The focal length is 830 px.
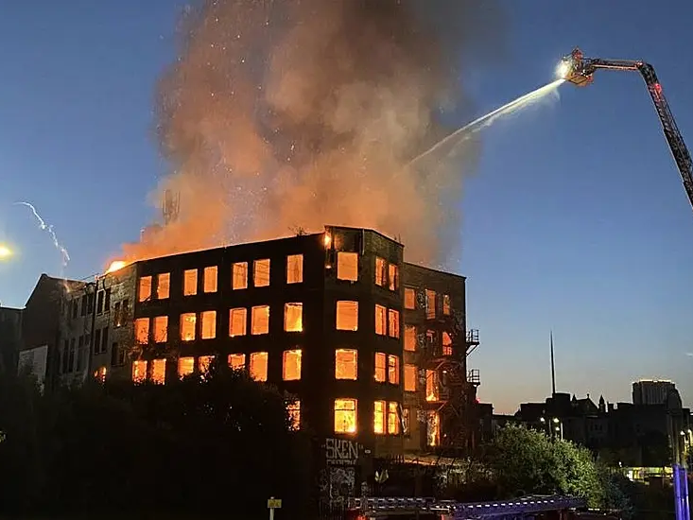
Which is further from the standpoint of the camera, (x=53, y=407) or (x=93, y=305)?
(x=93, y=305)

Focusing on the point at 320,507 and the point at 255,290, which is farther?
the point at 255,290

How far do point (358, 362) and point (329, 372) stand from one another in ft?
7.86

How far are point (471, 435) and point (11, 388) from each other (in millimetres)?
45014

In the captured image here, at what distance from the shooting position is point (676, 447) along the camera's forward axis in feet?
168

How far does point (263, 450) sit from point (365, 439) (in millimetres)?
13391

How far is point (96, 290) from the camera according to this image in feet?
260

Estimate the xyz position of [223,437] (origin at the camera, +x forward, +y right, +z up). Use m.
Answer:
(49.25, -7.20, -10.41)

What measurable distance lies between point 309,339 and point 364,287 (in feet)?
19.1

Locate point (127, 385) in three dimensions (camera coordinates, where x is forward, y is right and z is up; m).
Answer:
(53.62, -13.93, -7.97)

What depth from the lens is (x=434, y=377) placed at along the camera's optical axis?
71.4 m

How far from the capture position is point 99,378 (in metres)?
71.6

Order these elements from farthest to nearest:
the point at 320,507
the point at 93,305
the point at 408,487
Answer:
the point at 93,305, the point at 408,487, the point at 320,507

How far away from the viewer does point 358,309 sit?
210 ft

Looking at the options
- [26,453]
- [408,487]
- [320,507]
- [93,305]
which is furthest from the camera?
[93,305]

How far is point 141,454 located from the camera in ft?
146

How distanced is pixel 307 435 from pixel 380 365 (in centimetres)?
1193

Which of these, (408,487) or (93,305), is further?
(93,305)

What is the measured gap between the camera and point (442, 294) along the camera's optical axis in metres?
75.9

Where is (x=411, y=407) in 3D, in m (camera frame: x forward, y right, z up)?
(68.34, 5.37, -12.09)

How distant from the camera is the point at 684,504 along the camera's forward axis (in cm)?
4619

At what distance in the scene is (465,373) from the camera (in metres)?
74.5

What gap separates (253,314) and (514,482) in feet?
78.0
